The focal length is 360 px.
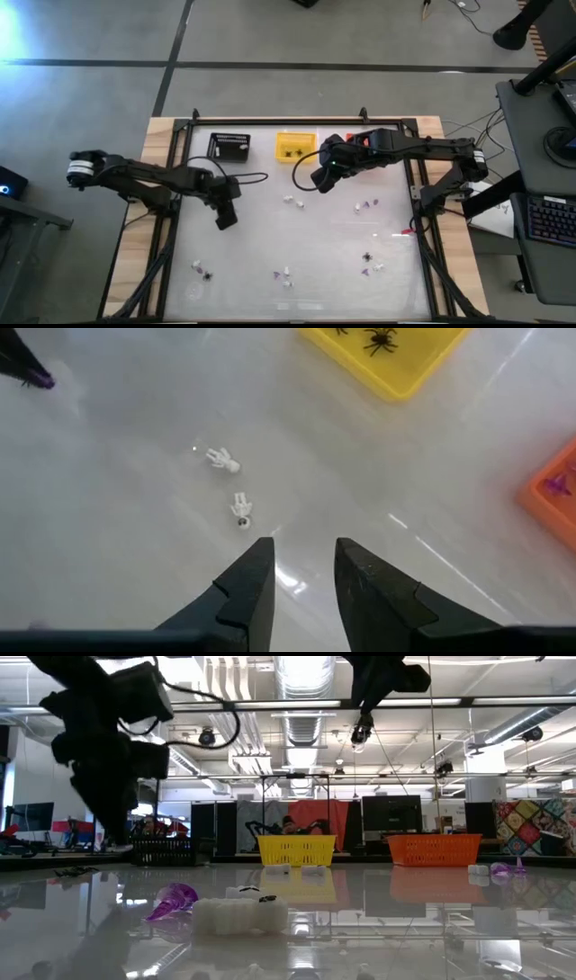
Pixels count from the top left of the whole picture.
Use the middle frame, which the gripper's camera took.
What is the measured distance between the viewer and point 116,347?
380 millimetres

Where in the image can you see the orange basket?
[573,456]

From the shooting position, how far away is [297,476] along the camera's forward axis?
0.344 metres

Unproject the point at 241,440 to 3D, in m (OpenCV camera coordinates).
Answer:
(-0.046, -0.049, 0.354)

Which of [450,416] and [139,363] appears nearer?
[450,416]

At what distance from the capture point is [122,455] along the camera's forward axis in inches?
14.44

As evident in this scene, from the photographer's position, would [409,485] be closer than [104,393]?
Yes

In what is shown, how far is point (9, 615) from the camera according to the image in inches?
14.30

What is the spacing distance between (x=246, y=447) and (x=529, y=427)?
261 mm

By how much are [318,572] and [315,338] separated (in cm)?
21.5

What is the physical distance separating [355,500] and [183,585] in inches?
7.34

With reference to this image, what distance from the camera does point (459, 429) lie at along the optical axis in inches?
13.13

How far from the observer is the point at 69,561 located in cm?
36.1

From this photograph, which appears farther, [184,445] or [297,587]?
[184,445]

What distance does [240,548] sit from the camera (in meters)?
0.343

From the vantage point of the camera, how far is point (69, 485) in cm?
37.0

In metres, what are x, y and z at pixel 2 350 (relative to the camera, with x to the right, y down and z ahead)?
(-0.251, -0.123, 0.307)

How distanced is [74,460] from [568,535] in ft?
1.516
